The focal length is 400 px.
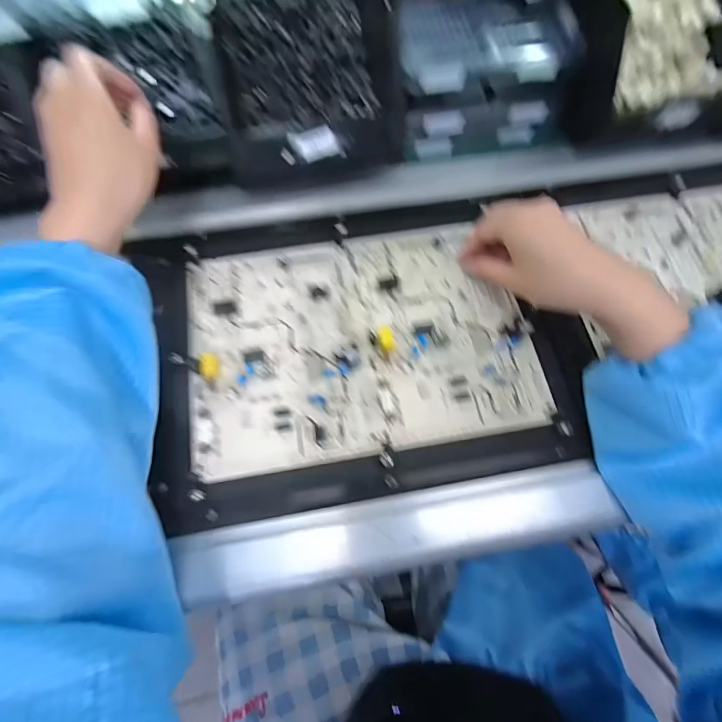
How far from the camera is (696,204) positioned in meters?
0.404

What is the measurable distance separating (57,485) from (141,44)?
0.369 m

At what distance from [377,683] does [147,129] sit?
55.2cm

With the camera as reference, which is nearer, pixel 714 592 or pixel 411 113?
pixel 714 592

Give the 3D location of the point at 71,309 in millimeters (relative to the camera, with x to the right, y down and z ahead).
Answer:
(-156, -28, 218)

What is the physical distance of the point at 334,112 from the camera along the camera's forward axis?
39.4cm

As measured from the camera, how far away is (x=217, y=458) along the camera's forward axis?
31.4cm

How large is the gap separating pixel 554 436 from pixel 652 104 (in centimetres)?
32.5

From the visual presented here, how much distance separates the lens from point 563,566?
0.489m

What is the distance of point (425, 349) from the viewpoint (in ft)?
1.138

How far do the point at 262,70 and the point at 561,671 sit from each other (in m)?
0.654

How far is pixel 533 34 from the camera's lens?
36.6 cm

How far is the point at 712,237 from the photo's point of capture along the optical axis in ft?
1.268

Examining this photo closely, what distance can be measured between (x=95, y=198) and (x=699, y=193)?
1.753 ft

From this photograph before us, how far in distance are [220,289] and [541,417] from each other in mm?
297

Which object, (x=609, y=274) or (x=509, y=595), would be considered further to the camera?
(x=509, y=595)

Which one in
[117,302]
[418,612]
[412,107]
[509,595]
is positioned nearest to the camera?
[117,302]

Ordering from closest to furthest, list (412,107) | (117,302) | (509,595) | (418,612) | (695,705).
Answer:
(117,302) < (695,705) < (412,107) < (509,595) < (418,612)

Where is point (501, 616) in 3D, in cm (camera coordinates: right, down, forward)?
(15.0, 27.3, 43.3)

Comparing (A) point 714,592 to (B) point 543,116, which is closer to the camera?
(A) point 714,592

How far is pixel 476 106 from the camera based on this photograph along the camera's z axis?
0.394 metres

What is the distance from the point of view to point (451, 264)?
377 mm

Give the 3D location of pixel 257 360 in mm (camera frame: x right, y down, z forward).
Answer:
(-87, 0, 341)
